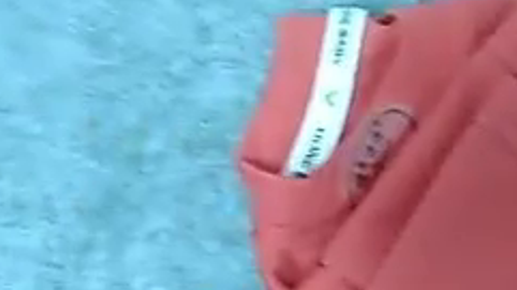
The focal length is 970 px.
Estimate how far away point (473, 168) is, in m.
0.272
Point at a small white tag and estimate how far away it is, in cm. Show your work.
Pixel: (346, 22)
Edges: (307, 175), (352, 7)
Size in the image = sqrt((352 - 307)^2 + (175 - 7)^2) = 174 px
True size ≈ 5.3 cm
Depth = focal length * true size / size in the image = 970 * 5.3 / 174 = 29.5 cm
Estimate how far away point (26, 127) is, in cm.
31.7
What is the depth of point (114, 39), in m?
0.317
